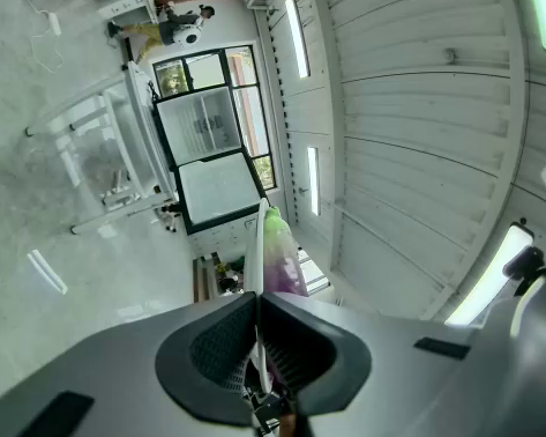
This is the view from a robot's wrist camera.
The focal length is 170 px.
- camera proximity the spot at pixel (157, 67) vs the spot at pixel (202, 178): spot at pixel (202, 178)
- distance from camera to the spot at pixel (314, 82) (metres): 2.3
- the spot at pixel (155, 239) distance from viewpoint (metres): 2.1
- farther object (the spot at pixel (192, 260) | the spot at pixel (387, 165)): spot at pixel (192, 260)
